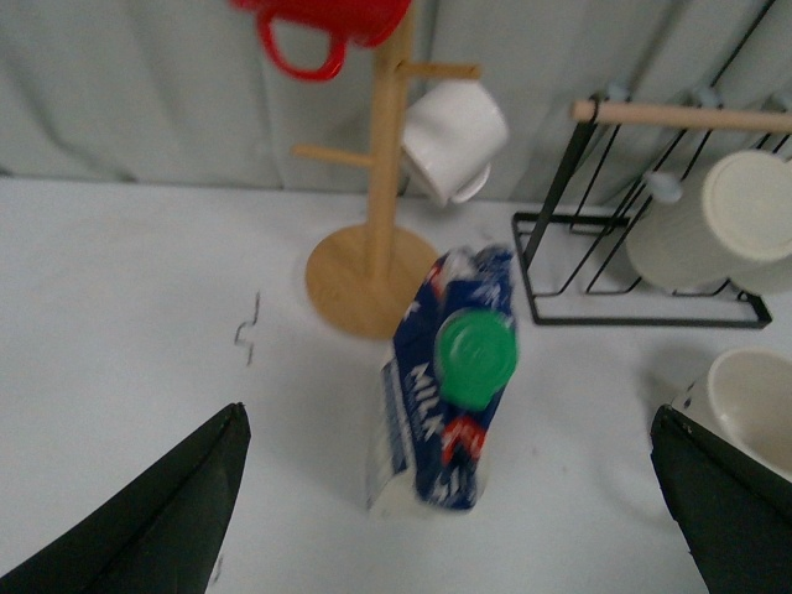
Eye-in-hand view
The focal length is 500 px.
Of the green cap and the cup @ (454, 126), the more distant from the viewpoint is the cup.
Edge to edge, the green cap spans 3.0 cm.
